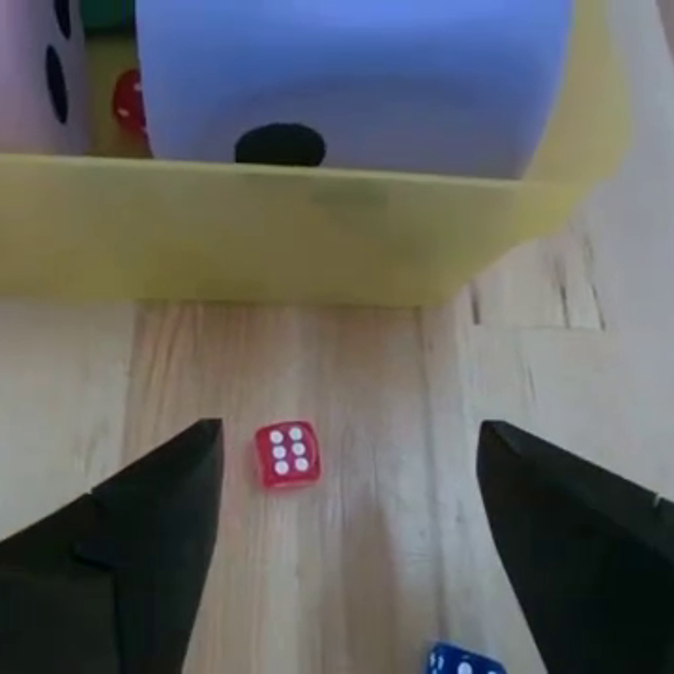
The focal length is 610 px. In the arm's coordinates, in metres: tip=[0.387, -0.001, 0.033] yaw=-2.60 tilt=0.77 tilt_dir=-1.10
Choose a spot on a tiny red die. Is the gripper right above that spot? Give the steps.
Tiny red die: at (289, 455)
Going straight down, the gripper lands at: (325, 486)
Error right in the image ≈ -0.010 m
Error up in the image ≈ 0.005 m
Image right, in the arm's axes = (cos(yaw), sin(yaw)) = (cos(-2.60), sin(-2.60)) = (-0.857, -0.516)
Image up, in the arm's axes = (-sin(yaw), cos(yaw)) = (0.516, -0.857)
Move = error right × image right + error up × image up = -0.010 × (-0.857, -0.516) + 0.005 × (0.516, -0.857) = (0.011, 0.001) m
Target = tip + move = (0.387, -0.001) + (0.011, 0.001) = (0.398, 0.000) m
Distance to move = √(0.011² + 0.001²) = 0.011 m
Lined up (within 0.02 m)? 0.011 < 0.02, so yes
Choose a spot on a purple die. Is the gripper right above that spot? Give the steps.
Purple die: at (351, 77)
Going straight down, the gripper lands at: (325, 486)
Error right in the image ≈ -0.004 m
Error up in the image ≈ 0.052 m
Image right, in the arm's axes = (cos(yaw), sin(yaw)) = (cos(-2.60), sin(-2.60)) = (-0.857, -0.516)
Image up, in the arm's axes = (-sin(yaw), cos(yaw)) = (0.516, -0.857)
Move = error right × image right + error up × image up = -0.004 × (-0.857, -0.516) + 0.052 × (0.516, -0.857) = (0.030, -0.042) m
Target = tip + move = (0.387, -0.001) + (0.030, -0.042) = (0.417, -0.043) m
Distance to move = √(0.030² + (-0.042)²) = 0.052 m
Lined up (within 0.02 m)? 0.052 ≥ 0.02, so no
